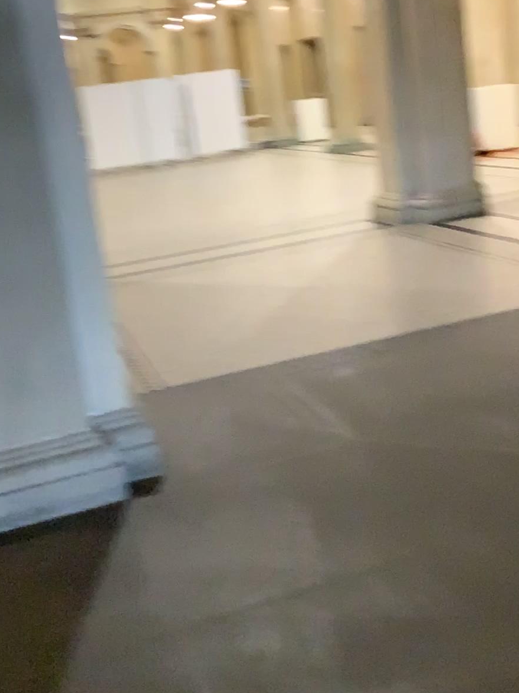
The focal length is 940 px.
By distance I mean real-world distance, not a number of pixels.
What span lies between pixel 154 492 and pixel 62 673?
3.83 feet

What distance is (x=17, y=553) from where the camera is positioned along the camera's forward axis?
3476 millimetres

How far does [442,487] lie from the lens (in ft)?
11.5

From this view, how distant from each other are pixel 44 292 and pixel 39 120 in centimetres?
66

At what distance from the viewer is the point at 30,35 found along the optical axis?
3512 millimetres

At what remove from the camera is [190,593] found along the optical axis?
305 cm

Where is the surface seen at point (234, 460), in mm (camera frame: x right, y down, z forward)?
(-105, 480, 4052)

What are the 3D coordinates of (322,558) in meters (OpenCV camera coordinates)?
(0.21, 0.69, 3.15)

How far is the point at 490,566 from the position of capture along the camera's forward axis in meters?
2.94

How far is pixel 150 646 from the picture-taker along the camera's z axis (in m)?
2.80

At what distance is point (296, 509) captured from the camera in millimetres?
3524

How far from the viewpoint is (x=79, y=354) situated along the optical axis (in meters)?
3.84

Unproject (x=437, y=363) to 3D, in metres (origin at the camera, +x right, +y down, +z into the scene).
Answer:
(0.92, 0.09, 4.86)

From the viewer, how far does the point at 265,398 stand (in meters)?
4.73
